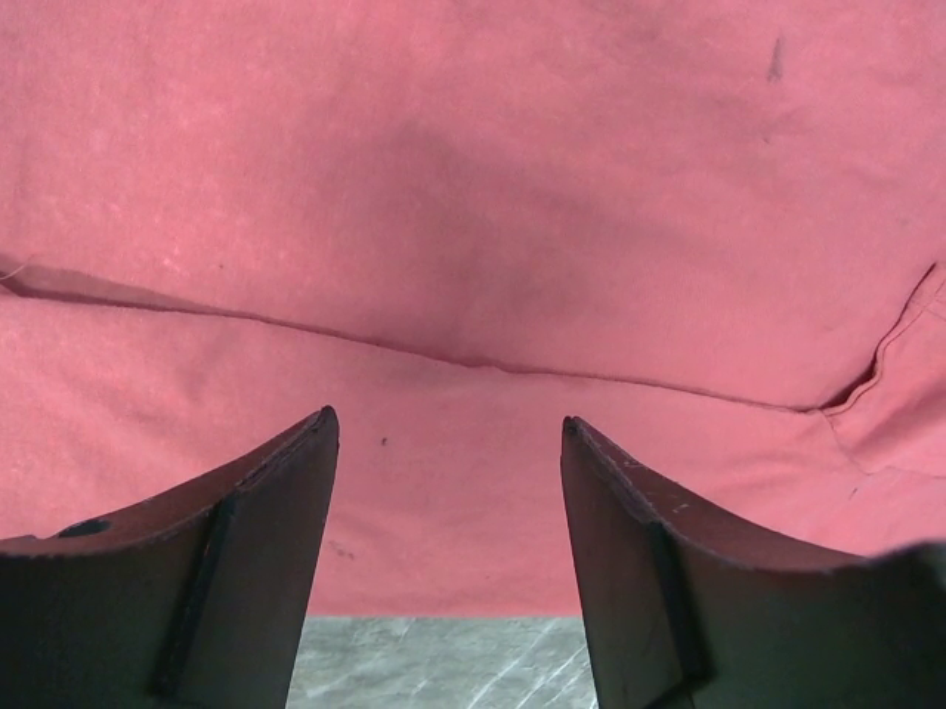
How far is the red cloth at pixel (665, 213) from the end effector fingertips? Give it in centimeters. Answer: 14 cm.
